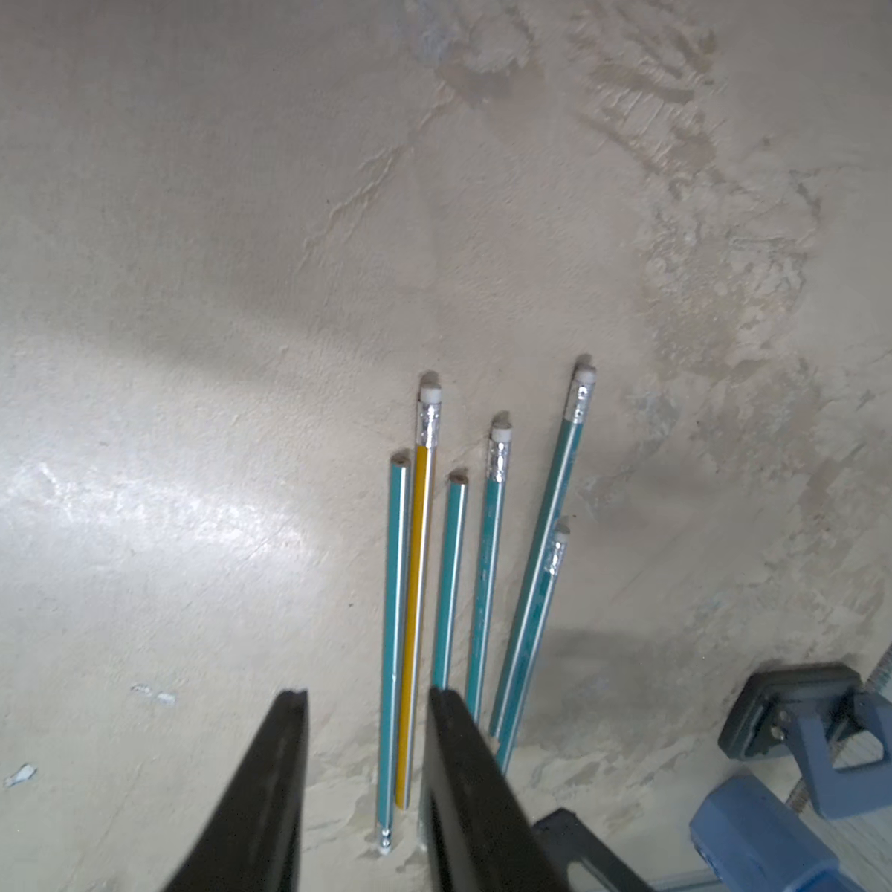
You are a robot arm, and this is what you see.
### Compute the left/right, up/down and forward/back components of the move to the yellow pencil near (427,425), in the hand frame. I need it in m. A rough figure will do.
0.02 to the right / 0.02 up / 0.09 forward

